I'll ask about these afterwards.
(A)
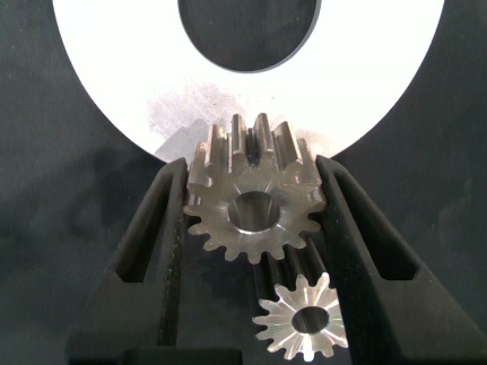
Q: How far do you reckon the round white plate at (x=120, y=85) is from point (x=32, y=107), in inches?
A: 1.6
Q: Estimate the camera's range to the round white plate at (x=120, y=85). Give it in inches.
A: 5.3
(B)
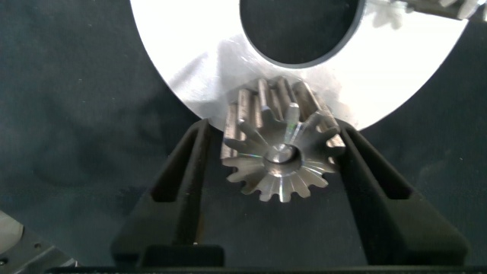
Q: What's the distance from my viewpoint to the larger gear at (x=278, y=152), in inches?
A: 4.2
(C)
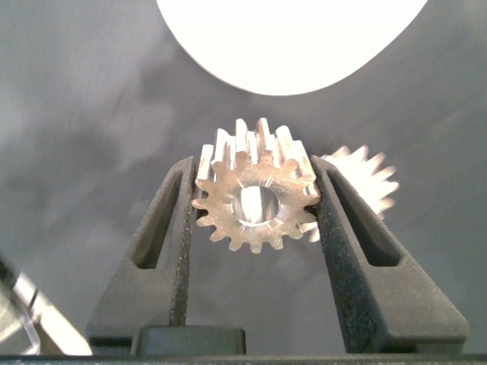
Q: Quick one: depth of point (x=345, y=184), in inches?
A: 4.1
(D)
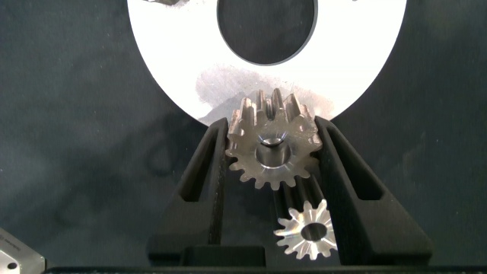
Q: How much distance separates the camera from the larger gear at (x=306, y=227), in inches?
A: 5.9
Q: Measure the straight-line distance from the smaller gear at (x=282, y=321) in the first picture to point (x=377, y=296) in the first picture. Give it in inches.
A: 3.3
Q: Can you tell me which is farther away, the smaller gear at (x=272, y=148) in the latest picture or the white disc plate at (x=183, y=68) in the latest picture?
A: white disc plate
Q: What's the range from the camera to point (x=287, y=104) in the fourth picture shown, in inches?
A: 4.4
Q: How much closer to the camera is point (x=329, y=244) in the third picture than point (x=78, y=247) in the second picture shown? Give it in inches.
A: 4.1
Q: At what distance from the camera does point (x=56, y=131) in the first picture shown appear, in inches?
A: 5.7
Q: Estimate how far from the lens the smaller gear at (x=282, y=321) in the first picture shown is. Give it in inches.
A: 5.9
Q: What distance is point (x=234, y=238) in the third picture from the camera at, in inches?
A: 4.5
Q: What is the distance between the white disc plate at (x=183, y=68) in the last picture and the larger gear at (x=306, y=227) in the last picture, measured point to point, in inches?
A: 4.6
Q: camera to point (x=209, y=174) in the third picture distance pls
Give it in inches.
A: 4.0
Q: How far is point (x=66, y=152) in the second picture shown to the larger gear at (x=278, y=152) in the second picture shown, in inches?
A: 5.1
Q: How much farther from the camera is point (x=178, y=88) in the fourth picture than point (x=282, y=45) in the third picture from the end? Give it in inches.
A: 1.1
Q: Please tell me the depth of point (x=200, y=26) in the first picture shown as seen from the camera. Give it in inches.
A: 5.2
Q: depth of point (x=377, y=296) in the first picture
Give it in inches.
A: 2.9
